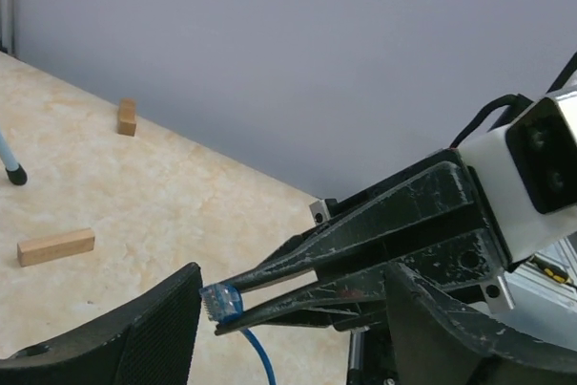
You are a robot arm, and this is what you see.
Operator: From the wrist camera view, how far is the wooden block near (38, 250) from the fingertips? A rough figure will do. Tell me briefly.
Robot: The separation between the fingertips and the wooden block near (38, 250) measures 15 in.
